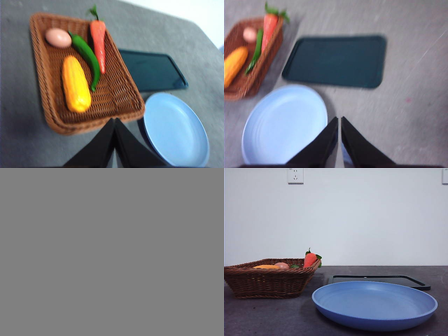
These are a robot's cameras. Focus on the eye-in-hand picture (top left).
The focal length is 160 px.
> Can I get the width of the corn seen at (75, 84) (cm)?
4.6 centimeters
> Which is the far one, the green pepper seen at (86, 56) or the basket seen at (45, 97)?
the green pepper
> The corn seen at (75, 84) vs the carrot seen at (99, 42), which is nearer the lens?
the corn
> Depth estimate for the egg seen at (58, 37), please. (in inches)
15.3 inches
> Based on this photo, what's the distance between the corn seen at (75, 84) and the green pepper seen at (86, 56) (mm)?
126 millimeters
